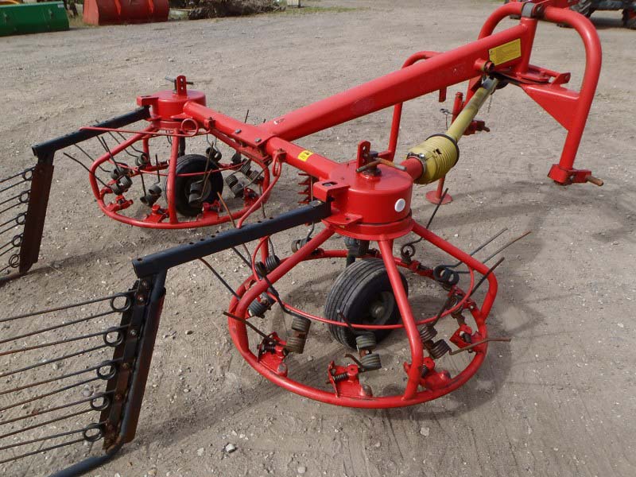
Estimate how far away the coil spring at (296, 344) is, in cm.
175.4
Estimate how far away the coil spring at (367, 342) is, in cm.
174.0
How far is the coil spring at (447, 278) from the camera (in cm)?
217.8
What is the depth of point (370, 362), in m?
1.67
